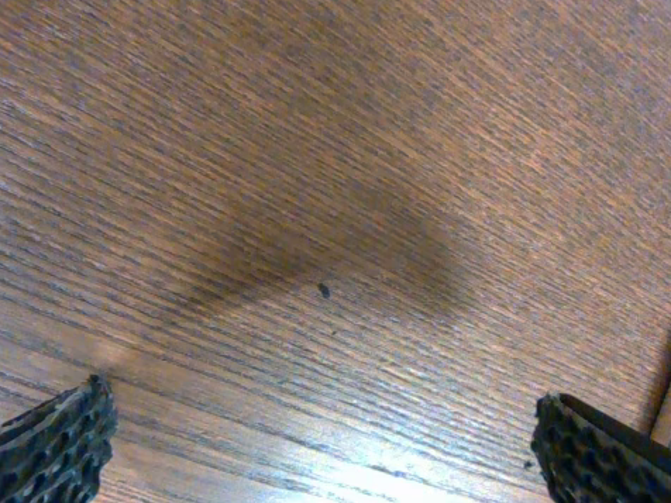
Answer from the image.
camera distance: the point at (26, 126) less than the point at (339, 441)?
Yes
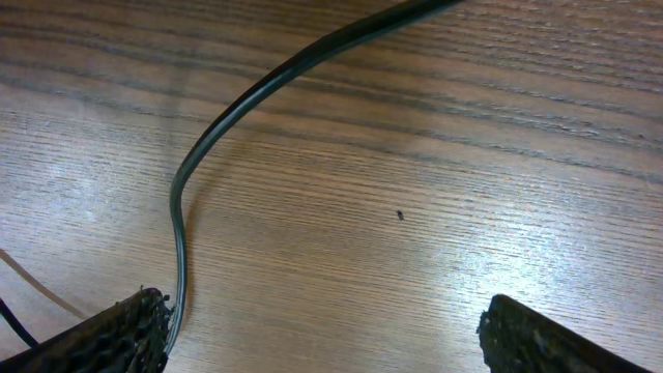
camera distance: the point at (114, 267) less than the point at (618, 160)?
No
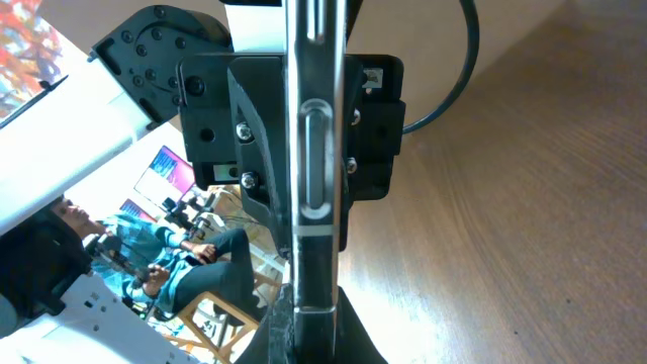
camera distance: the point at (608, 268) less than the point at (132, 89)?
No
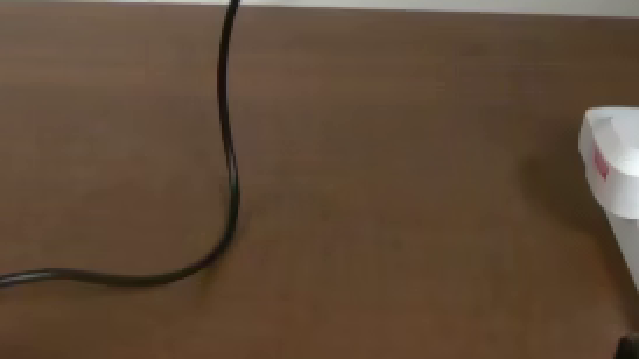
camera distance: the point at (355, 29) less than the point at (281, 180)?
No
